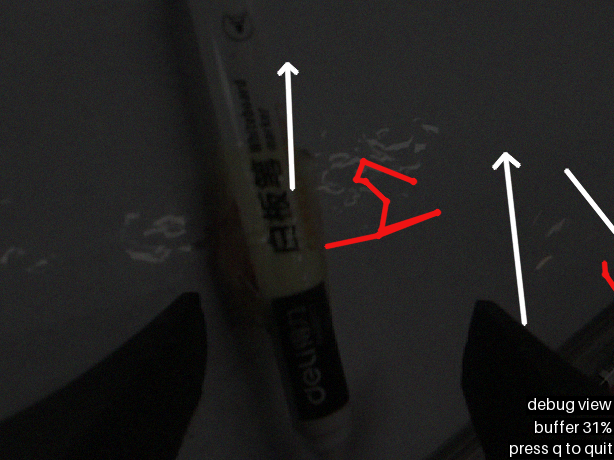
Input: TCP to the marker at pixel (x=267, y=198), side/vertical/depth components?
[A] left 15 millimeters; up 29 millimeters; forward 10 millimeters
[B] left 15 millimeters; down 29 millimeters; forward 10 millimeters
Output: A
